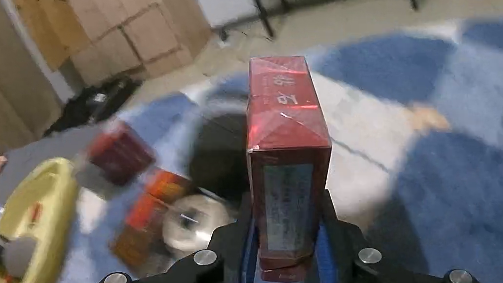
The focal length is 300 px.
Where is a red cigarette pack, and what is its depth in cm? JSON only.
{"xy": [286, 160], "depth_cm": 8.2}
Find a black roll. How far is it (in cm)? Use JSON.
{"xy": [218, 151], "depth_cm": 19.8}
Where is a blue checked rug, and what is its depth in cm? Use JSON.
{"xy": [500, 180], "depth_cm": 15.4}
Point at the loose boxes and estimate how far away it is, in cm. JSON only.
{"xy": [150, 209], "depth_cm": 23.9}
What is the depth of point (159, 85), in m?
1.926
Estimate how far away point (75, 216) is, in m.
0.325
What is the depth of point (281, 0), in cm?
204.5
